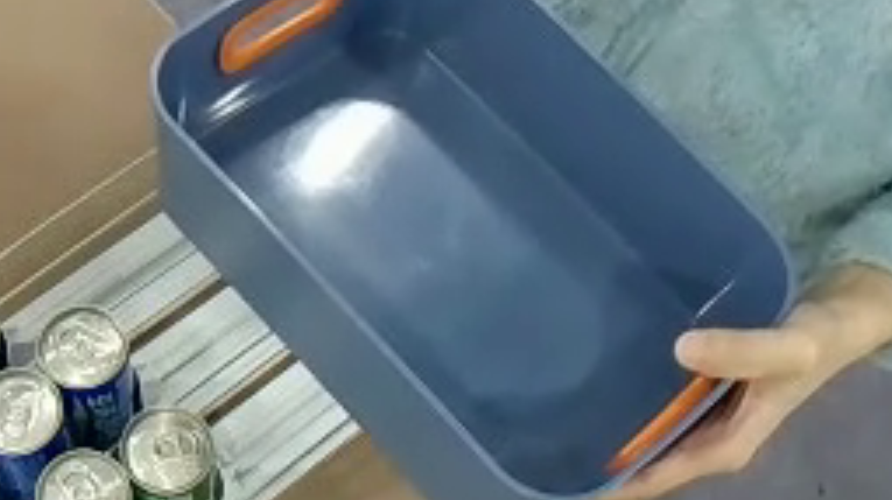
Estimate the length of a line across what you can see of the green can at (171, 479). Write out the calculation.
Actual size ≈ 4.8 cm
Edge pixels: (133, 489), (218, 468)
Apparent size = √((218 - 133)² + (489 - 468)²) = 88 px
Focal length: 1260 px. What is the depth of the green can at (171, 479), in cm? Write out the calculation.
Distance from the camera = focal length × actual size / apparent size = 1260 × 4.8 / 88 = 68.7 cm
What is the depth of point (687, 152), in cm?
60.1
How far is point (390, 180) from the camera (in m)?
0.659
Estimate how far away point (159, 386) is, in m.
0.828
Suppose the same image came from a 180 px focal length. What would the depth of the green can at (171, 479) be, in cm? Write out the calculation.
Distance from the camera = focal length × actual size / apparent size = 180 × 4.8 / 88 = 9.8 cm
